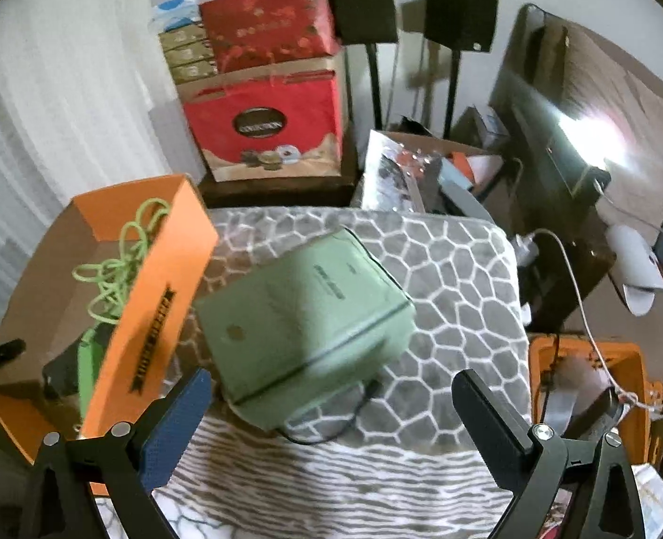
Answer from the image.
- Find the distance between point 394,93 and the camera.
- Maybe 87 cm.
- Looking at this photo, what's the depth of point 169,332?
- Roughly 23 cm from the viewpoint.
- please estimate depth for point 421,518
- 14 cm, roughly.
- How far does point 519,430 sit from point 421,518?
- It comes to 16 cm.
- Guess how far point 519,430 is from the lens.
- 6 cm, roughly.
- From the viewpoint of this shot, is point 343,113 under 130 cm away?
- Yes
